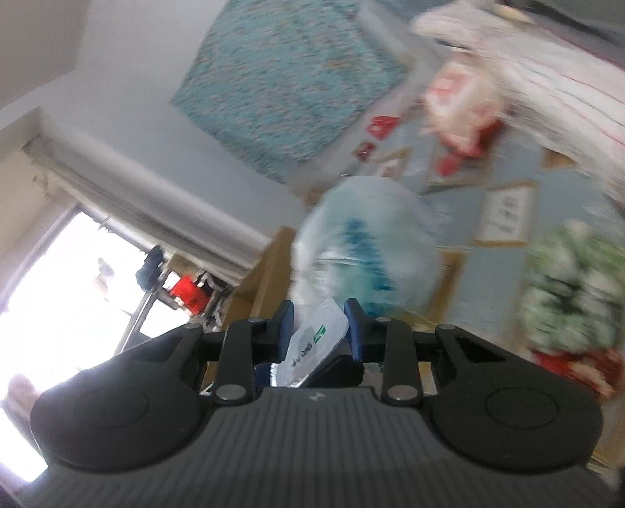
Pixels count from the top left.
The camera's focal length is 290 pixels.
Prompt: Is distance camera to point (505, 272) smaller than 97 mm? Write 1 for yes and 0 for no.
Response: 0

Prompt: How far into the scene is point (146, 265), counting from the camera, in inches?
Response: 85.5 in.

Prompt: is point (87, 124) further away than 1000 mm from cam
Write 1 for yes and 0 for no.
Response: 1

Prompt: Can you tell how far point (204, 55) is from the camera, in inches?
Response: 64.0 in.

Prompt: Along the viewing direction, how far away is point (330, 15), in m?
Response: 1.389 m.

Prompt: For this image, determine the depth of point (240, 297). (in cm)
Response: 72.4 cm.

